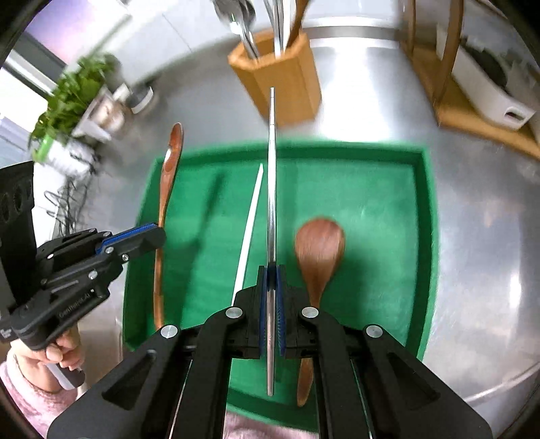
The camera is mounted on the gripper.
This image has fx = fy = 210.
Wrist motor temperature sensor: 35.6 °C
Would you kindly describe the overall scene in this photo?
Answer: A green tray sits on a grey metallic surface, with a wooden spoon and a thin white stick lying in it. Black gripper parts reach in from the bottom and the left, and a hand is visible at the lower left. A holder with utensils stands at the top, and there is some greenery at the upper left.
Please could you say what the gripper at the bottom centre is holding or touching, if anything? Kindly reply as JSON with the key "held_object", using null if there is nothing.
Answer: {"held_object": "thin metal stick"}
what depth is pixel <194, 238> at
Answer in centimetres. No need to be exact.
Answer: 23 centimetres
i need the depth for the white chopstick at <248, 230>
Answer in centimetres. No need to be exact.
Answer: 21 centimetres
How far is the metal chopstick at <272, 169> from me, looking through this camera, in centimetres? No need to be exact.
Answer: 14 centimetres
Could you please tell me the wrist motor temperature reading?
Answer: 35.6 °C
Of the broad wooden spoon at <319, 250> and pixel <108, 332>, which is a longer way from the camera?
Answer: pixel <108, 332>
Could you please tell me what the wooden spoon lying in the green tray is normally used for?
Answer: Stirring or serving food
